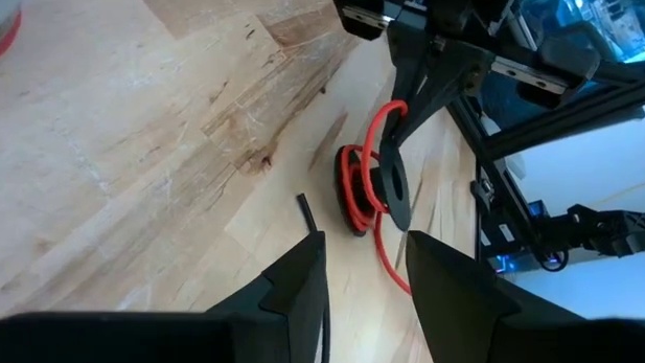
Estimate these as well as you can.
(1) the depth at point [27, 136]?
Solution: 124 mm.
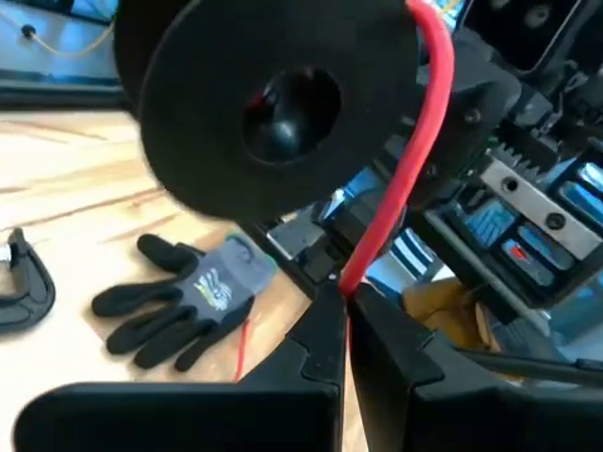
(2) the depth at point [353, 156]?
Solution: 119 mm.
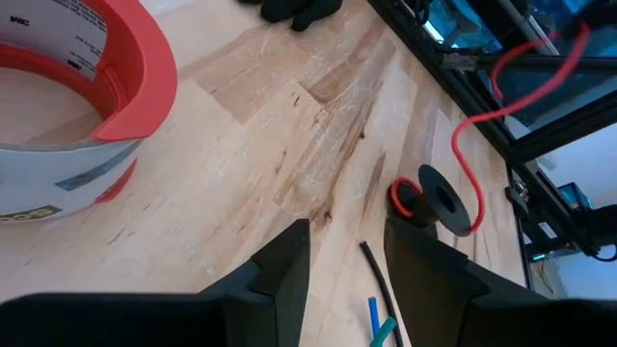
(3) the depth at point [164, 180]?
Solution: 157 mm.
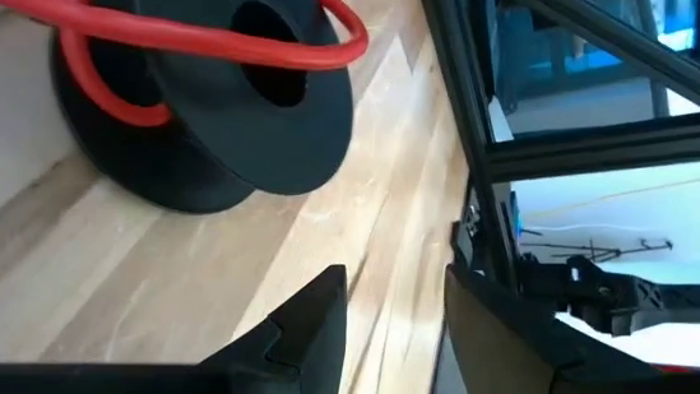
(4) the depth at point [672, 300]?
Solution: 477 mm.
